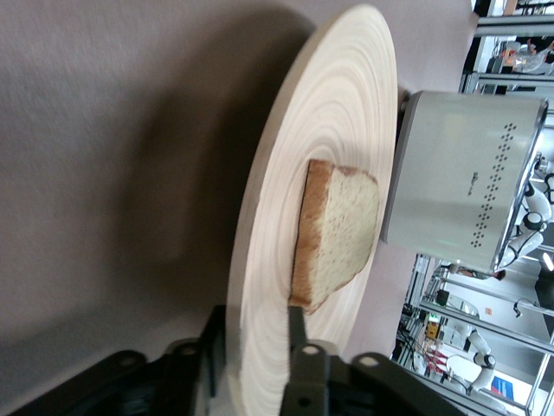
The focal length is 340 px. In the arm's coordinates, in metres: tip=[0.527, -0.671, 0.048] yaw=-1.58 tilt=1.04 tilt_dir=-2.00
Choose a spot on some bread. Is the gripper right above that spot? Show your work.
Bread: at (338, 224)
Going straight down, the gripper lands at: (250, 334)
Offset right in the image ≈ 0.110 m
Offset up in the image ≈ 0.011 m
Image right, in the arm's axes = (cos(yaw), sin(yaw)) = (cos(-1.58), sin(-1.58)) = (-0.009, -1.000)
Image up, in the arm's axes = (-sin(yaw), cos(yaw)) = (1.000, -0.009)
Move = offset right · image right + offset up · image up = 0.110 · (-0.009, -1.000) + 0.011 · (1.000, -0.009) = (0.010, -0.110) m
Goal = tip + move = (0.527, -0.671) + (0.010, -0.110) = (0.537, -0.781) m
Distance to move = √(0.010² + (-0.110)²) = 0.110 m
Lined up (within 0.02 m)? 0.110 ≥ 0.02, so no
